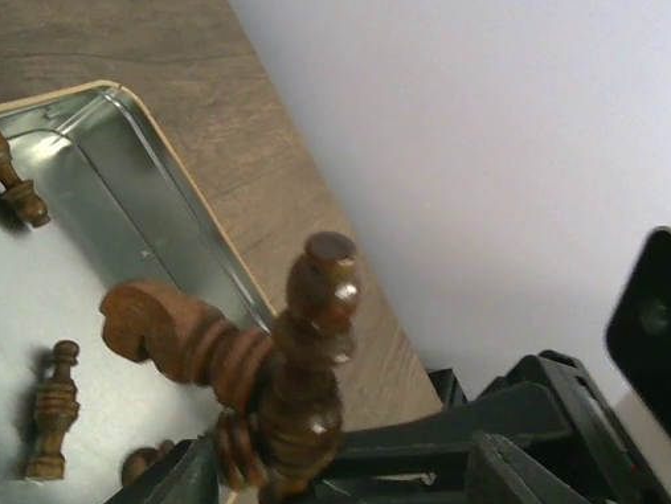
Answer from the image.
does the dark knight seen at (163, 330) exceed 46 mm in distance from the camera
Yes
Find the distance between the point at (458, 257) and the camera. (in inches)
Approximately 22.8 in.
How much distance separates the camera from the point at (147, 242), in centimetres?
About 30.3 cm from the camera.
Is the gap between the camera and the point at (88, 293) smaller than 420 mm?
Yes
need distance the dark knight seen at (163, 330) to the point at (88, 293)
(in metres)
Roughly 0.185 m.
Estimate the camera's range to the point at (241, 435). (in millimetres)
The point at (241, 435) sits about 98 mm away.
